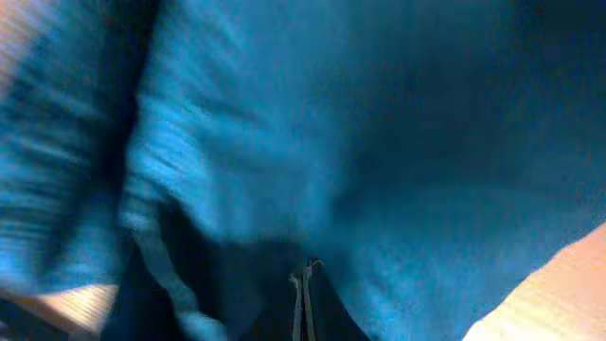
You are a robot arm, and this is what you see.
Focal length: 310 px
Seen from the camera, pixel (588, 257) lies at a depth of 18.2 centimetres.
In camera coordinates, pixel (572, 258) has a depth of 18.4 centimetres.
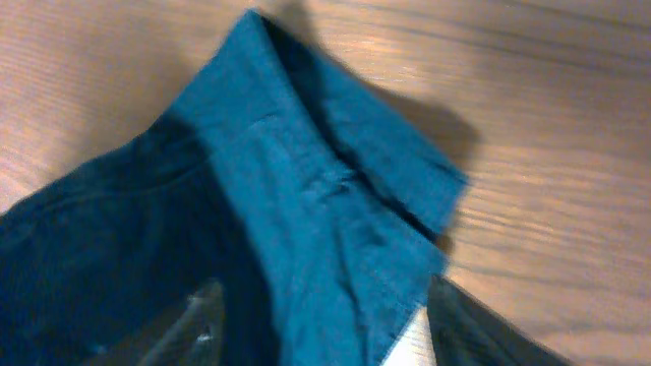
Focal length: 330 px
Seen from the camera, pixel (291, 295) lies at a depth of 24.0 centimetres.
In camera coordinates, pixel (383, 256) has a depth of 20.4 centimetres.
